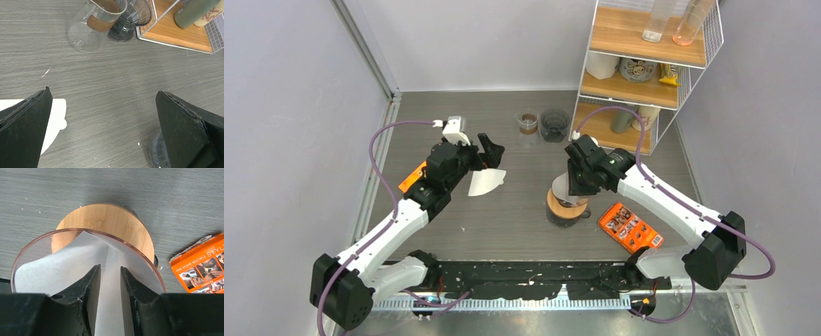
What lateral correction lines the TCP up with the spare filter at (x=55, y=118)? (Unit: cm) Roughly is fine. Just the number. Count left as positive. +9
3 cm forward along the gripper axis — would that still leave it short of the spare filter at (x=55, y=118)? Yep.
